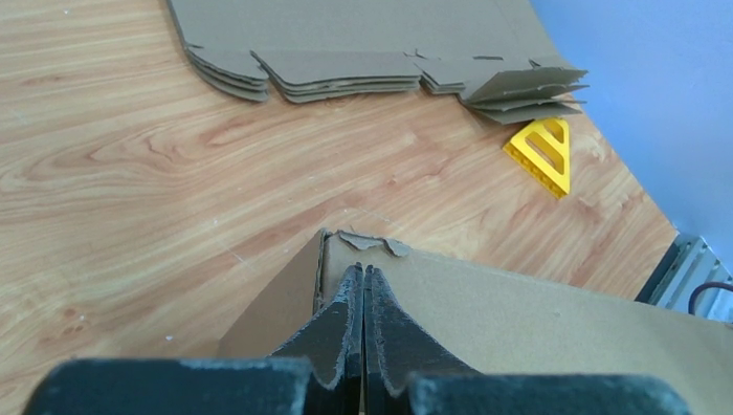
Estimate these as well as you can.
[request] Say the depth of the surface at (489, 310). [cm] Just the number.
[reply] 16.4
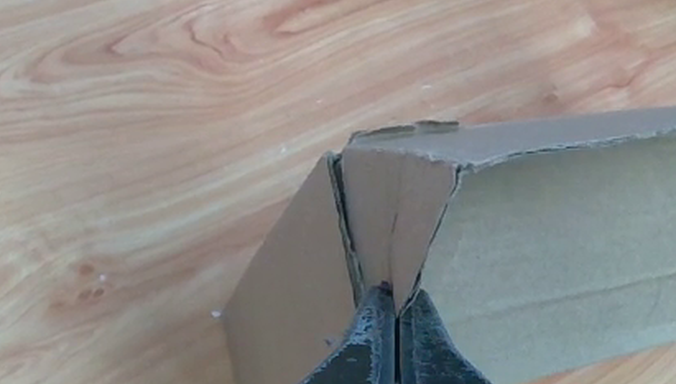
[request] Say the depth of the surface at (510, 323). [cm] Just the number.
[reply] 17.1
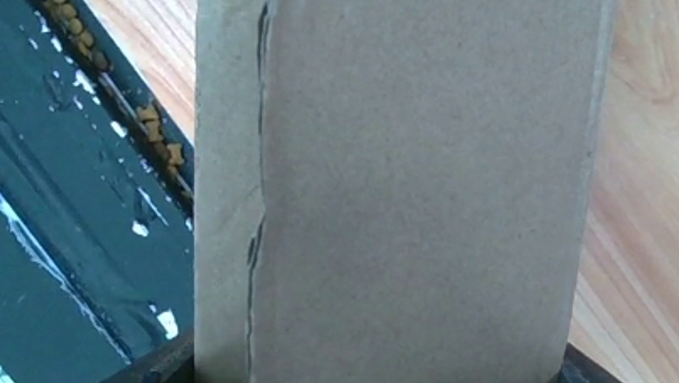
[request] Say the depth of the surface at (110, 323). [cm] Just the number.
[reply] 32.7
